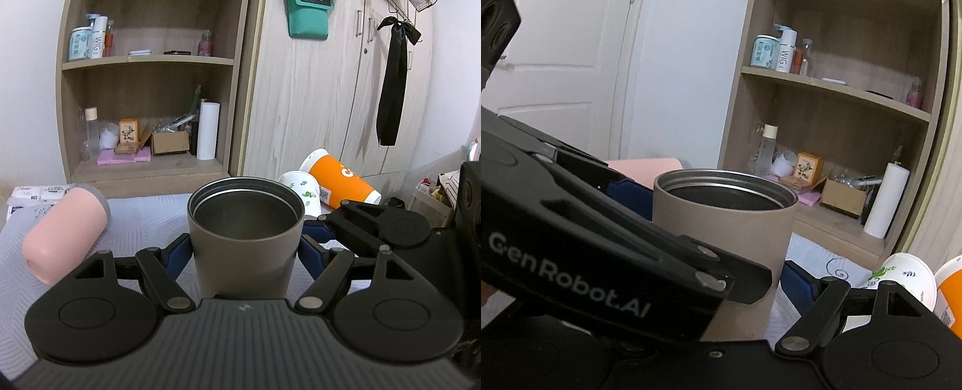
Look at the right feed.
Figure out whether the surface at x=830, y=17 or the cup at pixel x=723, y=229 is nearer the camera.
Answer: The cup at pixel x=723, y=229 is in front.
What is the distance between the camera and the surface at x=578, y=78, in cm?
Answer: Maybe 103.3 centimetres.
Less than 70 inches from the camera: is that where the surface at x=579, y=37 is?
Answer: yes
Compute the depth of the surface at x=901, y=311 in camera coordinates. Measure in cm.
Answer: 7.0 centimetres, roughly.
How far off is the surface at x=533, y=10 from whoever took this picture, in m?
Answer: Close to 0.695 metres.
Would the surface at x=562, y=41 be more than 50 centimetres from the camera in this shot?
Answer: yes
